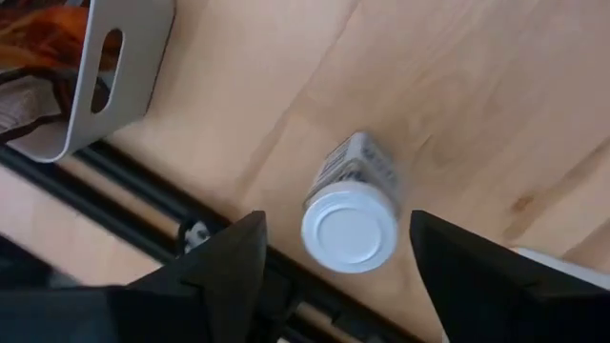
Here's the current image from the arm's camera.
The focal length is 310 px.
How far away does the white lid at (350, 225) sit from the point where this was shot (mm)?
146 mm
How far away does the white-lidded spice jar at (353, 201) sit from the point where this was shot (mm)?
143 mm
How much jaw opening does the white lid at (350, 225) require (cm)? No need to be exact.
5 cm
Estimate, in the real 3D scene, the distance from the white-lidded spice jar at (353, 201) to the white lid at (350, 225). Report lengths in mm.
12 mm
